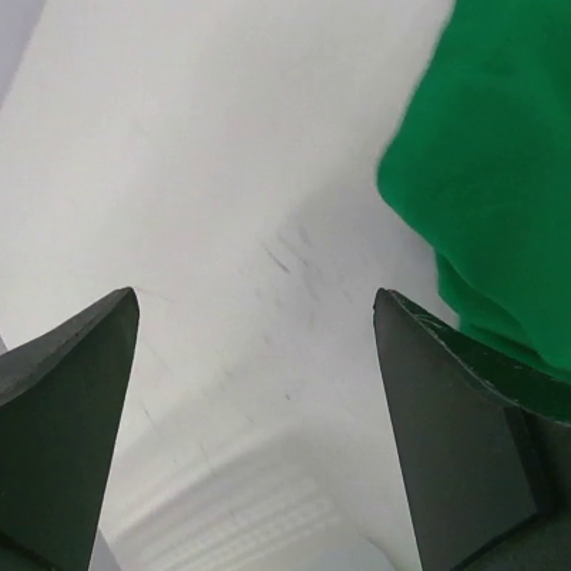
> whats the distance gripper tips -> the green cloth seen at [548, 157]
Estimated at 9.9 cm.
